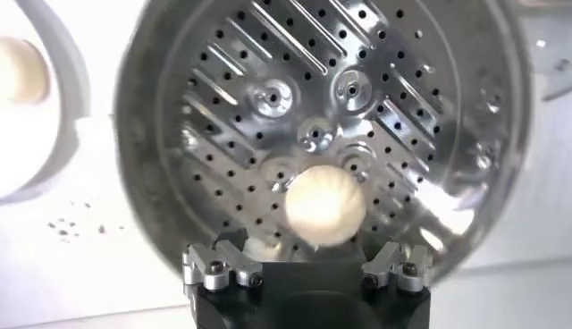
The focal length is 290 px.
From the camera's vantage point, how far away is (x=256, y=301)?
130 millimetres

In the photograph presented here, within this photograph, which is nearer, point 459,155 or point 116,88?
point 116,88

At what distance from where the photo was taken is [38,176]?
1.348ft

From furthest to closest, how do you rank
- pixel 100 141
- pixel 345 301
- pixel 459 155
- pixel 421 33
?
pixel 100 141 > pixel 459 155 > pixel 421 33 > pixel 345 301

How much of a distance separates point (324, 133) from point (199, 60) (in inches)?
5.08

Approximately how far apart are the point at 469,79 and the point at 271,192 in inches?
8.17

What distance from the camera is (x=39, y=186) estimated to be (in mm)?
415

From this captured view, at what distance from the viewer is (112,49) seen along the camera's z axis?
37.1 cm

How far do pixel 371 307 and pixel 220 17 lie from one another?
23.4 cm

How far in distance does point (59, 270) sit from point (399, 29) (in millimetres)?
575

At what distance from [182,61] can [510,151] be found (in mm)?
274

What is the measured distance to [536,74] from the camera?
0.421 m

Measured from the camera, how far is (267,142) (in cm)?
27.8

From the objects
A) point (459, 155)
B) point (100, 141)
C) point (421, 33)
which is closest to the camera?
point (421, 33)

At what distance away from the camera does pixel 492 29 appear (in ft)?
0.671

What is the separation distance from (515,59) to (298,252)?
9.77 inches

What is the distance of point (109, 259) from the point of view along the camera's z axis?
1.504 ft

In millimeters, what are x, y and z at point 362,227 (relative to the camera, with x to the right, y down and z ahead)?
(77, 65, 309)

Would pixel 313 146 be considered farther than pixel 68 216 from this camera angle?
No

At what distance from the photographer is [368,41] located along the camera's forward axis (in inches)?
10.10

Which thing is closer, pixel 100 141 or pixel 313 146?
pixel 313 146

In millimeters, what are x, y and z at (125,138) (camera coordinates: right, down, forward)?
(-111, -19, 197)

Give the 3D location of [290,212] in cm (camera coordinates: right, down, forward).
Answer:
(0.1, 4.3, 27.0)
